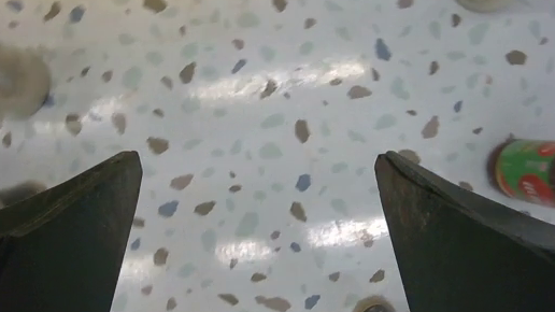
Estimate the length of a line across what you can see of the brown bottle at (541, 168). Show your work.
Real size ≈ 4.8 cm
Opposite edges: (540, 204), (543, 140)
Apparent size = √((543 - 540)² + (204 - 140)²) = 64 px
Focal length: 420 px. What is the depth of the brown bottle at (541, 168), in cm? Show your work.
Distance from the camera = focal length × real size / apparent size = 420 × 4.8 / 64 = 31.5 cm
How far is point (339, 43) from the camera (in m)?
0.382
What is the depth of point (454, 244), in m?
0.089
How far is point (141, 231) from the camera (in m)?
0.370
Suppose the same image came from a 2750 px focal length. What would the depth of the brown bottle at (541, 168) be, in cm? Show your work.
Distance from the camera = focal length × real size / apparent size = 2750 × 4.8 / 64 = 206.2 cm
